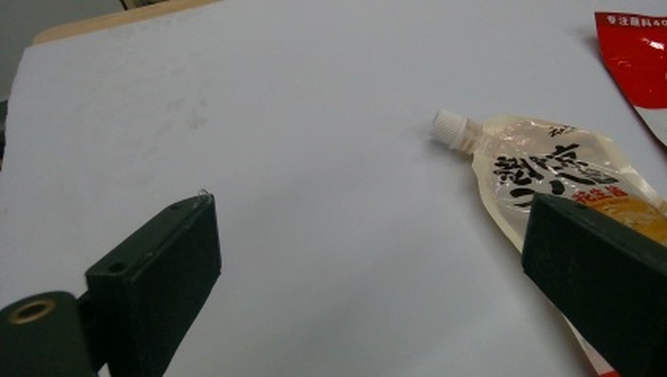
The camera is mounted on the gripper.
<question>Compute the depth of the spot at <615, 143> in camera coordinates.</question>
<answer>20.0 cm</answer>
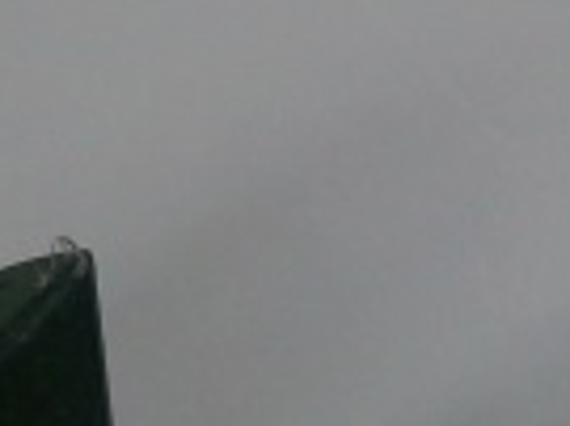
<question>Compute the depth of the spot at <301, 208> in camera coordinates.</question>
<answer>18.2 cm</answer>
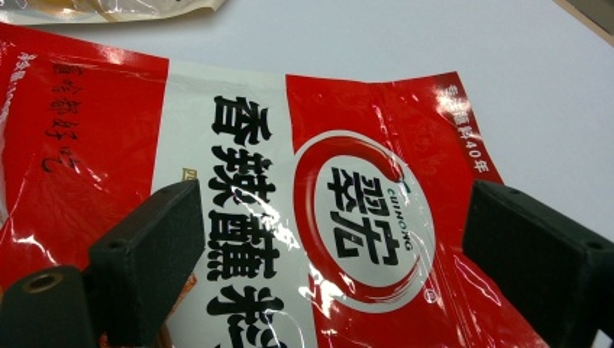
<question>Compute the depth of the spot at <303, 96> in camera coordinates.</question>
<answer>16.4 cm</answer>
